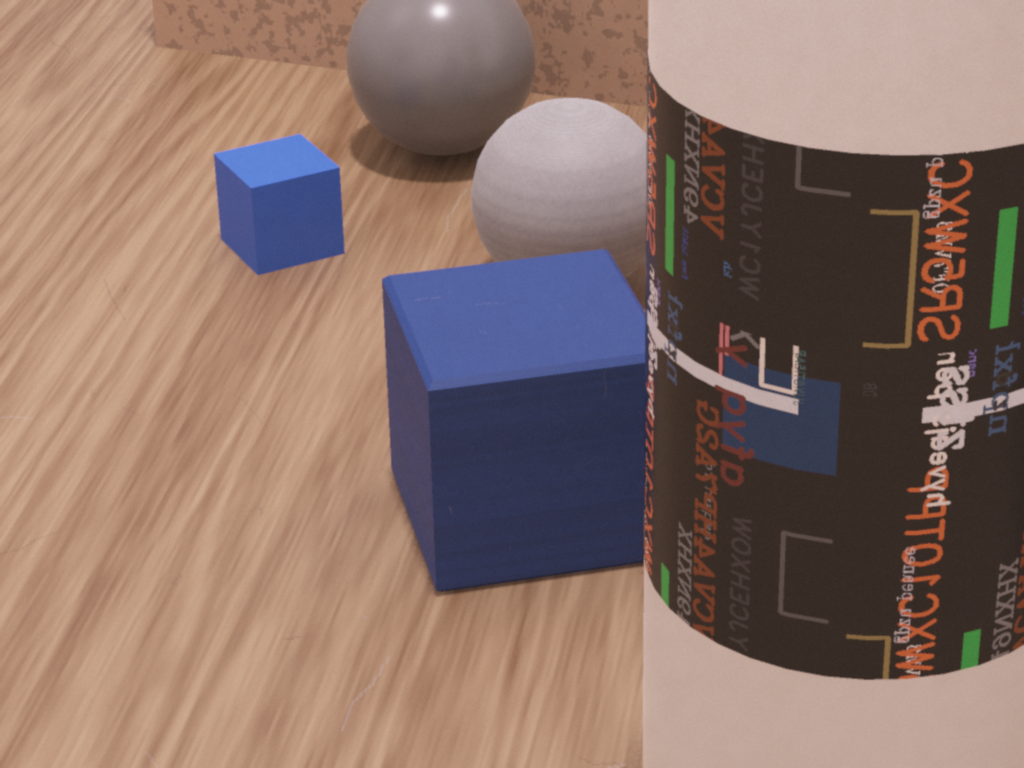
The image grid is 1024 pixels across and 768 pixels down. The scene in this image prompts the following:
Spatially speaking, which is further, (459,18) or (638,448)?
(459,18)

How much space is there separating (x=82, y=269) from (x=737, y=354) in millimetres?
245

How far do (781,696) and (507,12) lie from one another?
256 mm

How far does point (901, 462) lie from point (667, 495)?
0.121ft

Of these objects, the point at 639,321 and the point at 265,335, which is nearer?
the point at 639,321

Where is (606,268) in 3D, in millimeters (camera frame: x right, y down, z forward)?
(16, -20, 432)

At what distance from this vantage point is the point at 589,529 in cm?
41.8

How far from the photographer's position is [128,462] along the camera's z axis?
0.46 metres

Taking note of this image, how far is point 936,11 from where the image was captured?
28.2cm

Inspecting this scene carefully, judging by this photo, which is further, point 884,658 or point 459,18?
point 459,18

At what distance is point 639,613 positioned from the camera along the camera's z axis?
1.352 ft

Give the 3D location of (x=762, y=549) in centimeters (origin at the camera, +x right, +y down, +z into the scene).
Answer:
(3.2, 2.1, 32.3)

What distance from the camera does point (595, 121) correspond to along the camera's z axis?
1.614ft

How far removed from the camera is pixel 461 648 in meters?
0.40

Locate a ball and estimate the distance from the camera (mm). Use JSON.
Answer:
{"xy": [440, 70], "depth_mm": 545}

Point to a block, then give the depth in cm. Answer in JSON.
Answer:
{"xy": [518, 416], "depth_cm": 40.4}

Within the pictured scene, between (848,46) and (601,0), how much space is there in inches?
12.00

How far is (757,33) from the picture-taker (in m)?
0.29

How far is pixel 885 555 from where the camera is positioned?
1.044 feet
